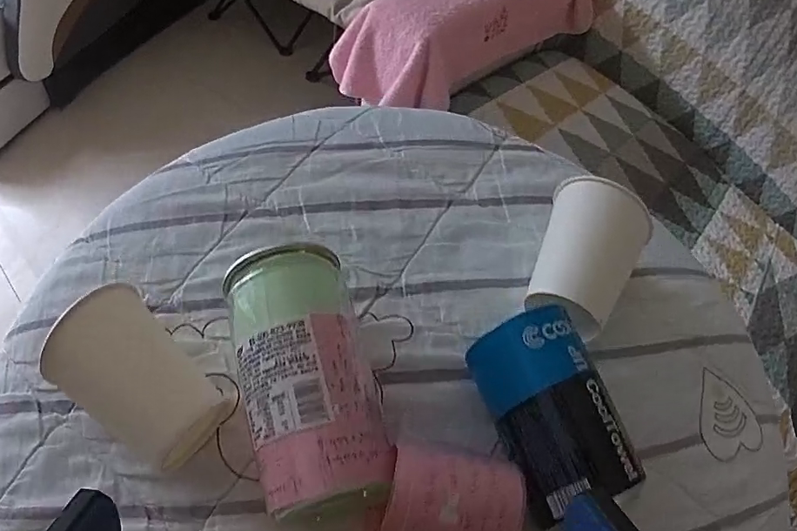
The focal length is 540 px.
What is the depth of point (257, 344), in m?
0.252
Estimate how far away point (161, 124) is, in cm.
138.5
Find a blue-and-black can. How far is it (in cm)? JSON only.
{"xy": [545, 396], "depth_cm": 24.6}
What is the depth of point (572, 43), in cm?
100.7
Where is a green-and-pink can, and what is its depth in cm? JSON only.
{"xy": [308, 388], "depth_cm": 23.7}
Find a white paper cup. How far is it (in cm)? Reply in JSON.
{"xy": [599, 223], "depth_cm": 29.6}
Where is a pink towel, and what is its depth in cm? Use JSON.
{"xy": [429, 35], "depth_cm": 72.2}
